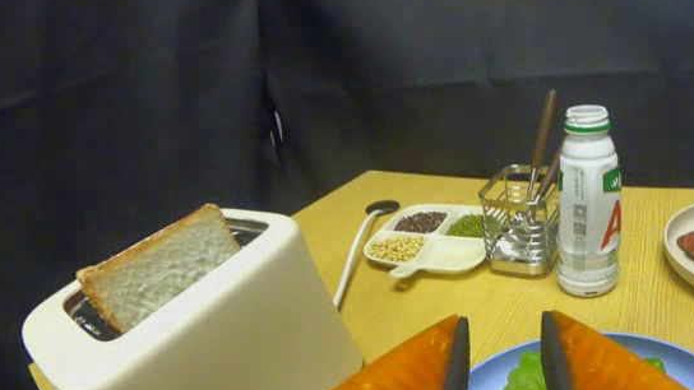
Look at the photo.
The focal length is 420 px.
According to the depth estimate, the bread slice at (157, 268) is 8.3 inches from the camera.
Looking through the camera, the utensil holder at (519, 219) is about 15.9 inches away.
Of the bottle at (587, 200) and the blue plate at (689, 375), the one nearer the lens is the blue plate.
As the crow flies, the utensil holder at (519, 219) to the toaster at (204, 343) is 13.2 inches.
